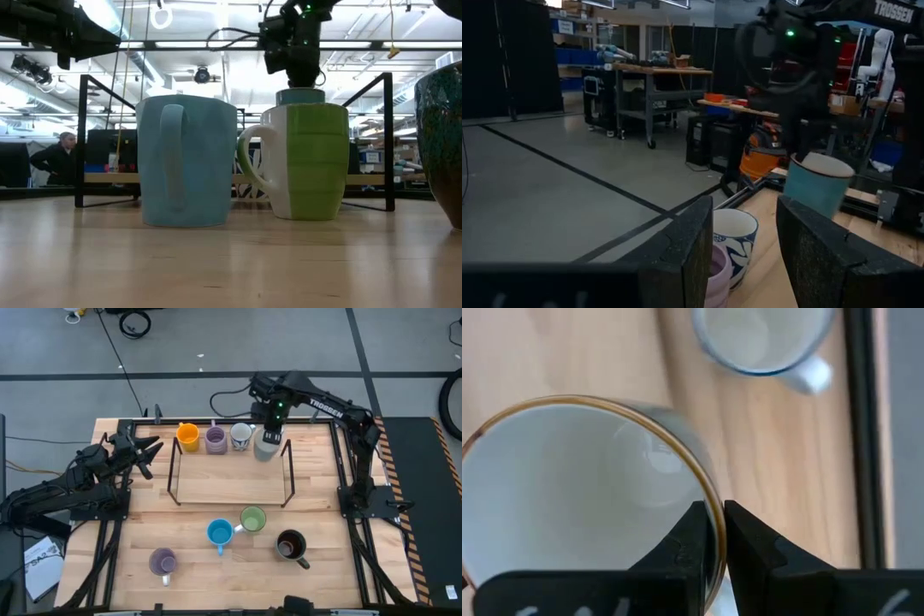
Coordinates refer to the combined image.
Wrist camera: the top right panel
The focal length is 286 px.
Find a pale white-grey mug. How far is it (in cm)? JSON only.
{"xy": [742, 226], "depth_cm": 43.0}
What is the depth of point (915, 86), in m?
0.545
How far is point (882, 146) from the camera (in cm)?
265.3
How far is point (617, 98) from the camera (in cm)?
395.9
